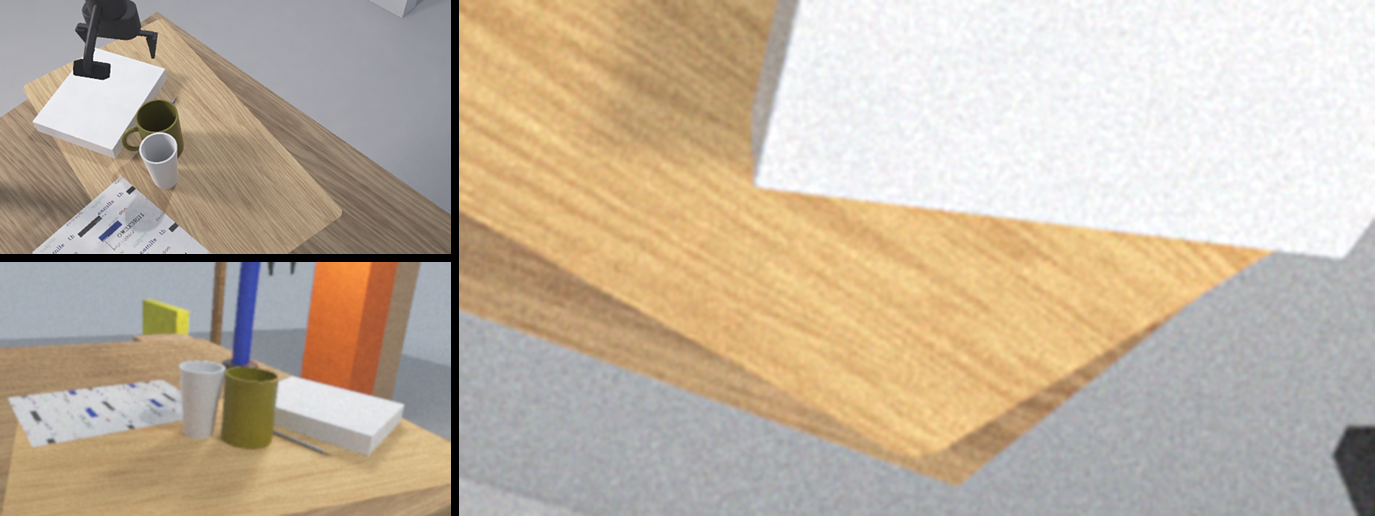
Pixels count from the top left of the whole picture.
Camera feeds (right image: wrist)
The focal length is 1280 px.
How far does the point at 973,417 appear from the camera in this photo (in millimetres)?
516

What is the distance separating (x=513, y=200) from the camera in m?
0.406

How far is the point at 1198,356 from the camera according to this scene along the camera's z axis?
177.1 cm

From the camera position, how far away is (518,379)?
5.433ft

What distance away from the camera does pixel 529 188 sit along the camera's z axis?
0.403 meters

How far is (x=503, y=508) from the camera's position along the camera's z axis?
1.805 meters

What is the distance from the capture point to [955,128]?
363 millimetres

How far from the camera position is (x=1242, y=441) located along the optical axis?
1.927m
